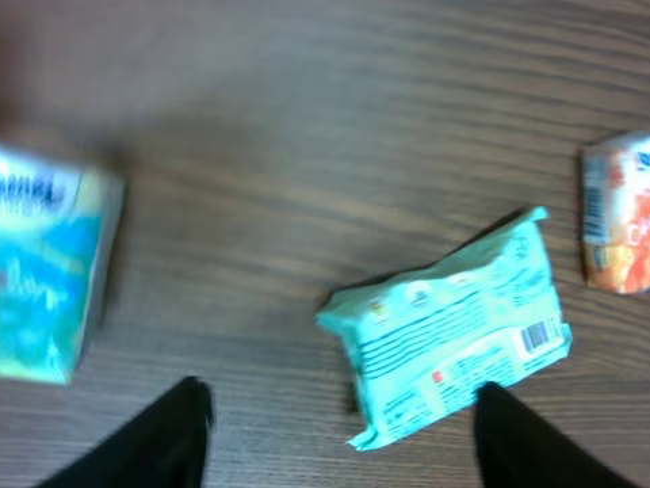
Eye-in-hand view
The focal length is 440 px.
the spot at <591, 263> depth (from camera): 218 mm.
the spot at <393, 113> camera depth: 194 mm.
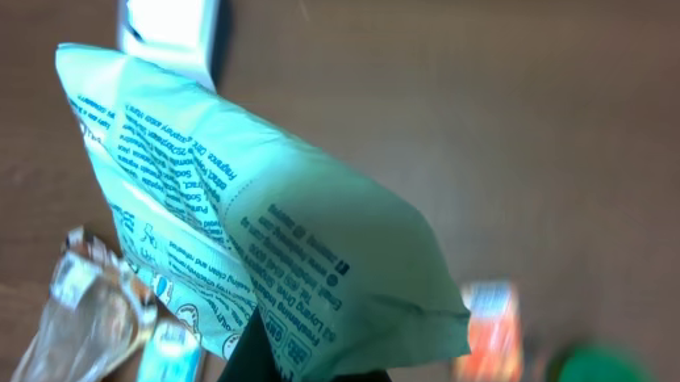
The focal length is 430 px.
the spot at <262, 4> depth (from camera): 456 mm.
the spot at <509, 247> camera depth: 403 mm.
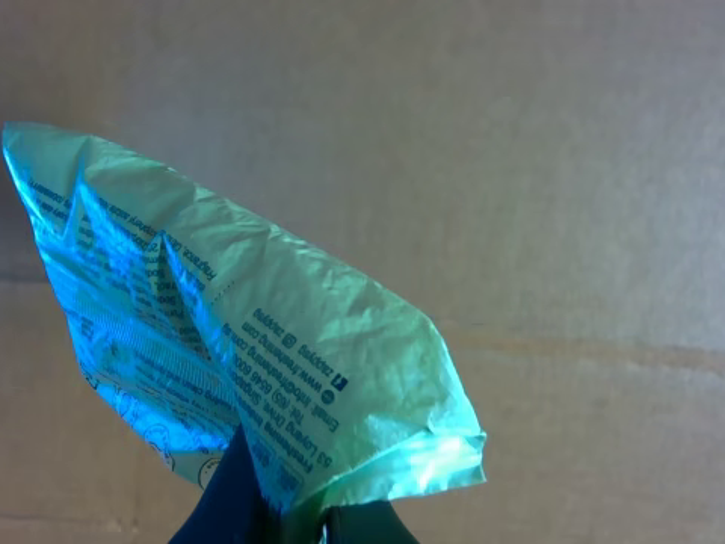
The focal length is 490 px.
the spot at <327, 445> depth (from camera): 68 mm.
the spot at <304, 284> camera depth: 81 mm.
